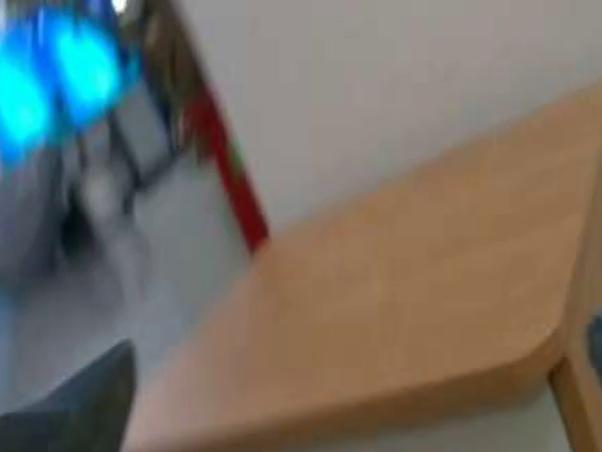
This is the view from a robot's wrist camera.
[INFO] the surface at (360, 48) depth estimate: 72.0 cm
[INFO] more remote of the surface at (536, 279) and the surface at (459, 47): the surface at (459, 47)
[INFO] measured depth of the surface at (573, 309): 36.6 cm
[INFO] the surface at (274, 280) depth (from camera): 66.3 cm
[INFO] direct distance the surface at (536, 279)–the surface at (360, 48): 36.6 cm
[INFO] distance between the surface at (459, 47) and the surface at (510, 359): 37.4 cm
